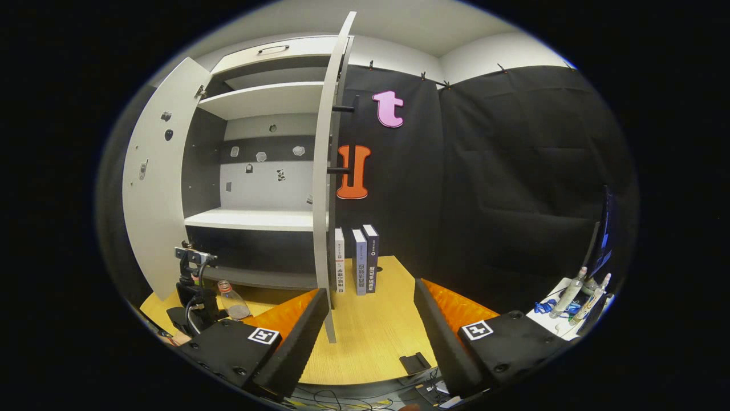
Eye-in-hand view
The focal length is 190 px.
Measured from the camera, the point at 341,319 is 0.50 metres away.
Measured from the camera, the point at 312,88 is 0.42 metres away.
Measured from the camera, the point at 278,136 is 0.67 metres away.
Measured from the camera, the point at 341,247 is 0.61 metres away.
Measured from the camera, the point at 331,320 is 0.26 metres away.
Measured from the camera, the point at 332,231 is 0.46 metres away.
